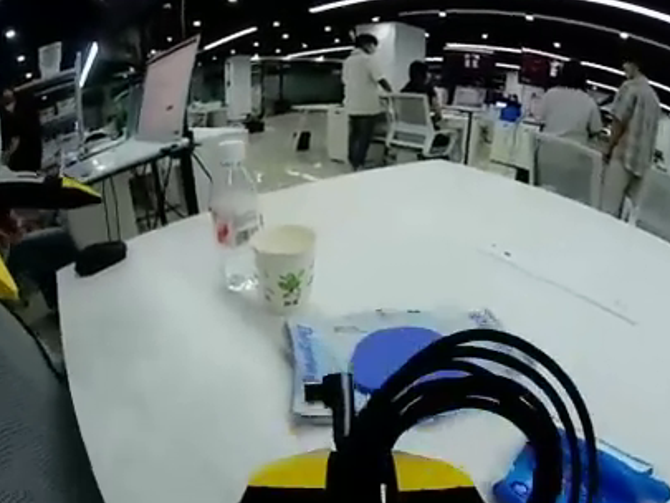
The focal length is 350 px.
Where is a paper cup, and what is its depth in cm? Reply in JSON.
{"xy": [285, 247], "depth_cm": 34.6}
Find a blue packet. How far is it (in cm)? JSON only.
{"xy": [631, 495], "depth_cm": 16.5}
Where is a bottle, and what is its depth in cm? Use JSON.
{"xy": [234, 197], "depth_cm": 35.3}
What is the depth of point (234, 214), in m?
0.359
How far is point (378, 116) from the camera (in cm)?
345.2
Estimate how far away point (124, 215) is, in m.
1.534
